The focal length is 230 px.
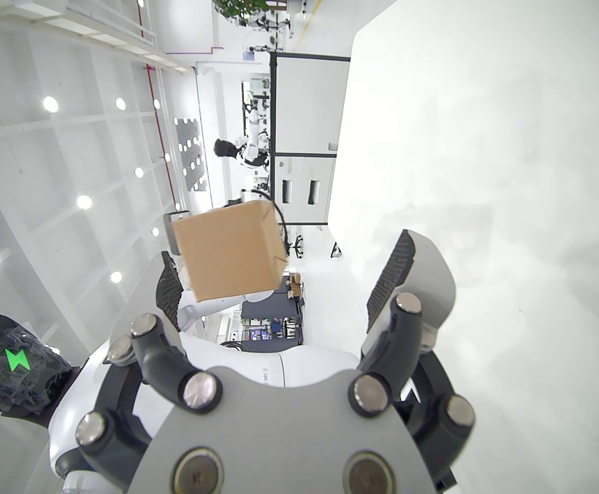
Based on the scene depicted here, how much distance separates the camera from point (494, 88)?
21.4 cm

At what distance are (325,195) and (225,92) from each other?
637.0 cm

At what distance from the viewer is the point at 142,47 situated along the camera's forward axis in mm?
4498

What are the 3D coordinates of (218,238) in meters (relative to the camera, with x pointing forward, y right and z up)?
(0.202, -0.063, 0.000)

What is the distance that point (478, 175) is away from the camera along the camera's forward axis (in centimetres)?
24.1

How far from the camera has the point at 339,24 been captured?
231.5cm

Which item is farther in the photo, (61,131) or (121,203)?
(121,203)

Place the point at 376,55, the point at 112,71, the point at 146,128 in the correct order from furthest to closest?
1. the point at 146,128
2. the point at 112,71
3. the point at 376,55

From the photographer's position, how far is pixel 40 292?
10.473ft

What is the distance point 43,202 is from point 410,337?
5099 millimetres

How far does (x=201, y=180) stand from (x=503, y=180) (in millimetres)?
7484

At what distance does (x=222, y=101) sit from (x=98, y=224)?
429.5 cm

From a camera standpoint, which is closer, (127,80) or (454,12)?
(454,12)

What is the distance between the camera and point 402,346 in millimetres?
63

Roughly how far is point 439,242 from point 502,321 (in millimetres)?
124

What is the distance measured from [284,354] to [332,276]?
2673 mm

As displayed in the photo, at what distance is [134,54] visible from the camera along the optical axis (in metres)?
4.812

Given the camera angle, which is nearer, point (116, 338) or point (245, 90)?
point (116, 338)

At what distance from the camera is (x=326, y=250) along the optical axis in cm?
344.7

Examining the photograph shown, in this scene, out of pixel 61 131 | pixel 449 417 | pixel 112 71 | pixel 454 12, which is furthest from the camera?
pixel 112 71

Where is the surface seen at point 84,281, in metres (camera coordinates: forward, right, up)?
(3.930, -3.691, -0.782)

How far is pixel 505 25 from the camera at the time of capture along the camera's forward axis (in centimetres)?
19.0

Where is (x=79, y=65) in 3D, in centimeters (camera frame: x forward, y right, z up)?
(375.8, -385.0, 319.7)
